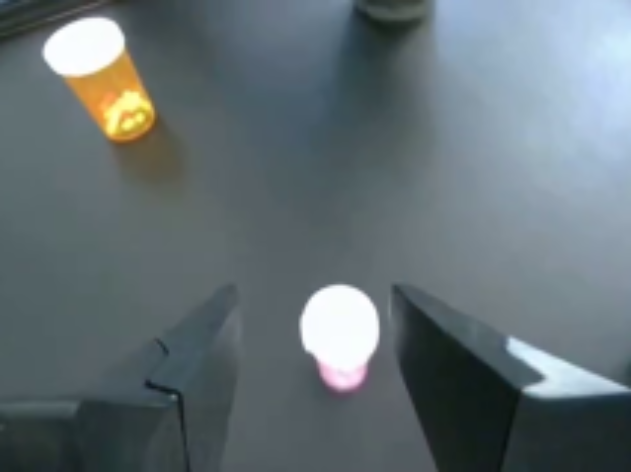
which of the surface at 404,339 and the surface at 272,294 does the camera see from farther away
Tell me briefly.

The surface at 272,294, I'd say.

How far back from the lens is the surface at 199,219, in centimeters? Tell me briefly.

I'd estimate 25.5 centimetres.

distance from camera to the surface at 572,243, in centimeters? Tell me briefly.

It's about 22.9 centimetres away.

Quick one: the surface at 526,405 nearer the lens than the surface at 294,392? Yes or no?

Yes.

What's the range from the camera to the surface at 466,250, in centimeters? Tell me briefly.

Roughly 23.2 centimetres.

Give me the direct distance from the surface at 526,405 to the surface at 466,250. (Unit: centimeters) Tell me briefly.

I'd say 18.2 centimetres.

